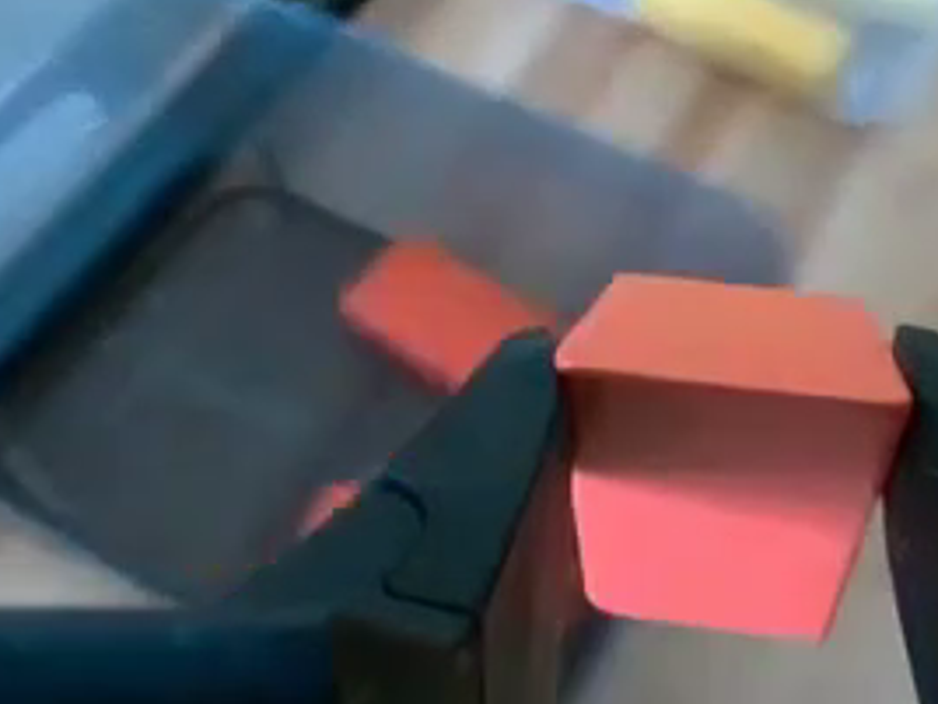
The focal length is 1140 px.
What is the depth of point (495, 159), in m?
0.299
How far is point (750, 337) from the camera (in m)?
0.108
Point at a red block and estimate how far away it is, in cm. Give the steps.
Pixel: (428, 306)
Opposite edges: (406, 366), (475, 269)
Size in the image = √((475 - 406)² + (366 - 269)²) = 119 px
Actual size ≈ 3.3 cm
Depth = focal length × actual size / size in the image = 1140 × 3.3 / 119 = 31.6 cm
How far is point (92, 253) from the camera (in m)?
0.324
